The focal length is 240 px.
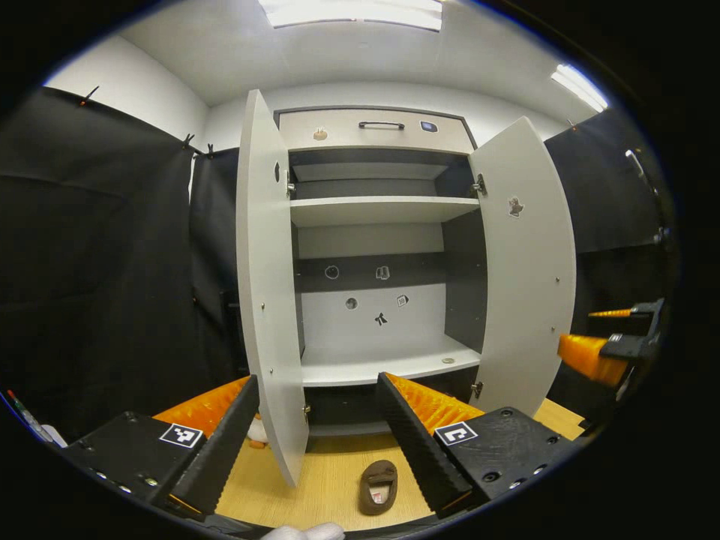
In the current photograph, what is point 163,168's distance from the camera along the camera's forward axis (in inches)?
29.34

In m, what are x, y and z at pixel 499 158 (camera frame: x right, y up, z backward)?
(0.311, 0.267, -0.402)

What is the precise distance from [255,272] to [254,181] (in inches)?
4.76

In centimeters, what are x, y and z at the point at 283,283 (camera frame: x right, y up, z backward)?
(-12.4, -2.4, -37.7)

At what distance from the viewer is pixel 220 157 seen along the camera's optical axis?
108.5 cm

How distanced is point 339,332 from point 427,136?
2.265 feet

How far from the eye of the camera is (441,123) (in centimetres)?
52.0

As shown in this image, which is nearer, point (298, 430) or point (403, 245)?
point (298, 430)

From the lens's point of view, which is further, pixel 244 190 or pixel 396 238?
pixel 396 238

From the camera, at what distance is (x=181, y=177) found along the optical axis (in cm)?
89.7

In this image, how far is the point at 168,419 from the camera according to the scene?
6.2 cm

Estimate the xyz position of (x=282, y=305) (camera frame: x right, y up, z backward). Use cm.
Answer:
(-12.1, -6.4, -35.9)

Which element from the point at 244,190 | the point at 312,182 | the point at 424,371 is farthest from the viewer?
the point at 312,182

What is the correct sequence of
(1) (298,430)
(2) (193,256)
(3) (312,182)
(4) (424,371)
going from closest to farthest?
(1) (298,430) → (4) (424,371) → (3) (312,182) → (2) (193,256)

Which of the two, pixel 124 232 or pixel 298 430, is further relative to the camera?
pixel 124 232

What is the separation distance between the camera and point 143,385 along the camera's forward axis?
531 millimetres

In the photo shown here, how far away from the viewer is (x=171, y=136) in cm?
74.1

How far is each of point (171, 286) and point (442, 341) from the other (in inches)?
44.05

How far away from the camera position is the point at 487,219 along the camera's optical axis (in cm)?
49.3

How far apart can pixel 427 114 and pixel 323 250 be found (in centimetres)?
56.8

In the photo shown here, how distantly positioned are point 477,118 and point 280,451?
2.72m

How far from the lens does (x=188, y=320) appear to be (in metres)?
0.91

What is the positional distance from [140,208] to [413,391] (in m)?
1.11
